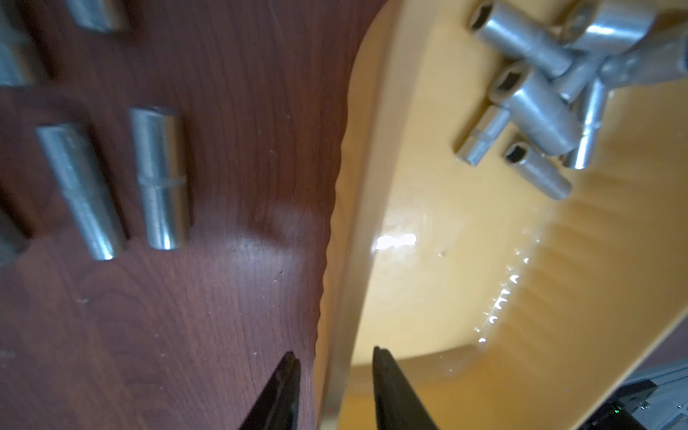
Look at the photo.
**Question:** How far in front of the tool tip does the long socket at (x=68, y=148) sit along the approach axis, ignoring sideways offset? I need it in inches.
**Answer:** It's 0.7 inches.

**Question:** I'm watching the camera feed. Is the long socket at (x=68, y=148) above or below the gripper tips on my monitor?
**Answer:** In the 2D image, the long socket at (x=68, y=148) is above the gripper tips.

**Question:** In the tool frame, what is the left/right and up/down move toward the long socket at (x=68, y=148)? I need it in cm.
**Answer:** It's 9.0 centimetres to the left and 7.2 centimetres up.

